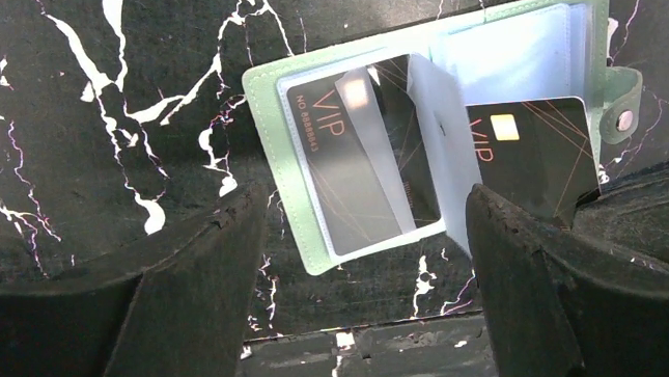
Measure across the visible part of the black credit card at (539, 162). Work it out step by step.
True size ≈ 3.8 cm
Edges: (481, 173), (591, 153)
Apparent size = √((591 − 481)² + (173 − 153)²) = 112 px
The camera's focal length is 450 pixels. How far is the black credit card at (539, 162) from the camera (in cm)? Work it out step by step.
Distance from the camera = focal length × true size ÷ apparent size = 450 × 3.8 ÷ 112 = 15.3 cm
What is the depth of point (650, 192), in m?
0.143
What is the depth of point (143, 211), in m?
0.190
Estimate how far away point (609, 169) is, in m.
0.240
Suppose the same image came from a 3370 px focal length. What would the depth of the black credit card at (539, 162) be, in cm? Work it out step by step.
Distance from the camera = focal length × true size ÷ apparent size = 3370 × 3.8 ÷ 112 = 114.3 cm
